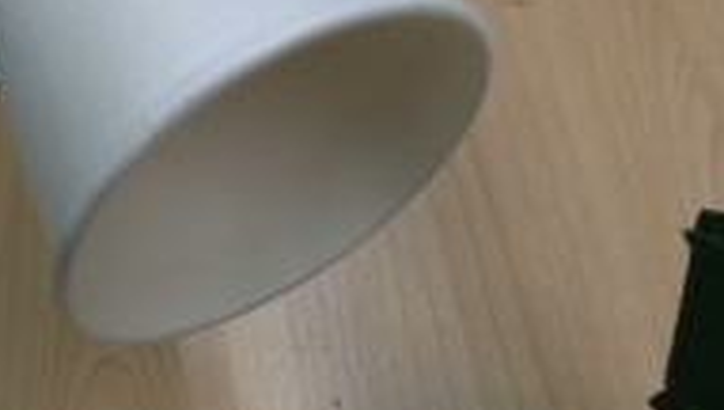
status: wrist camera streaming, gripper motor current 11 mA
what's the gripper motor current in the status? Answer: 11 mA
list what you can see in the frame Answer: I can see a white cup, a wood-grain surface and a black part at the right edge.
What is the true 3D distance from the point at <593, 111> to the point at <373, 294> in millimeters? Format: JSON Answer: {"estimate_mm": 122}
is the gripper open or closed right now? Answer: I can't tell, since only one black part that may be a gripper finger shows at the right edge.
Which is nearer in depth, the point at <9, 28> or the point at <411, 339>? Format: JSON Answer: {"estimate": "point at <9, 28>"}
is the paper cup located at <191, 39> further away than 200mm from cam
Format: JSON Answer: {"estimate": false}
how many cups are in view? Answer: There is one cup in view.
